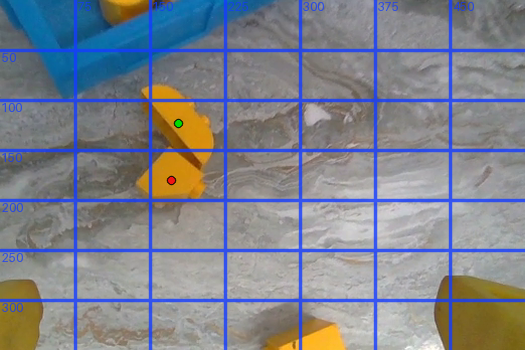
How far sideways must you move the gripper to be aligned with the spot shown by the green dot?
My estimate is 36 millimeters left.
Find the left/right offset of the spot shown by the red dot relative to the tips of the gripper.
Close to 39 millimeters left.
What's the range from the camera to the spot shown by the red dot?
243 millimeters, roughly.
